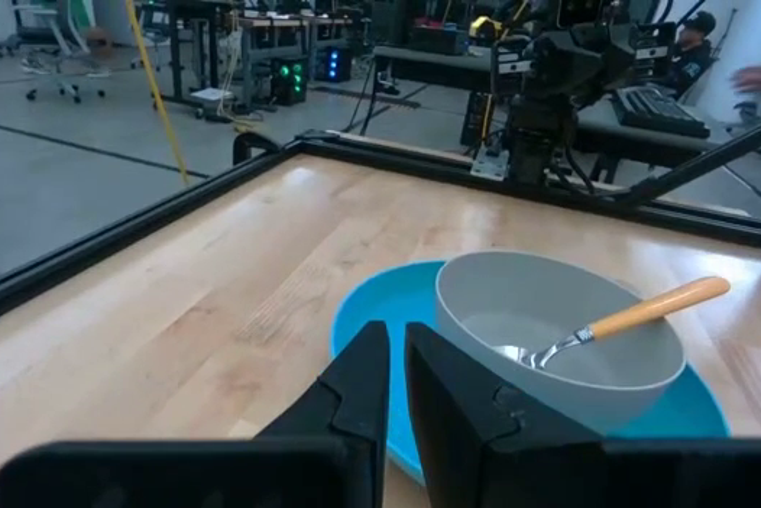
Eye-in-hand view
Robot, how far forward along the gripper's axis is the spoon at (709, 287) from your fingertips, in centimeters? 18.8
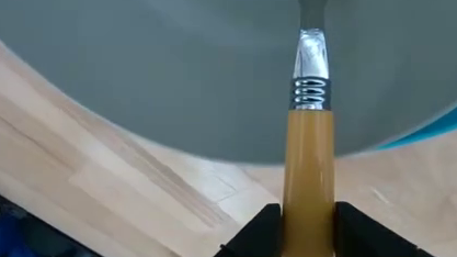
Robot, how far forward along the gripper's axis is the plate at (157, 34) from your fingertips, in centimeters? 4.8
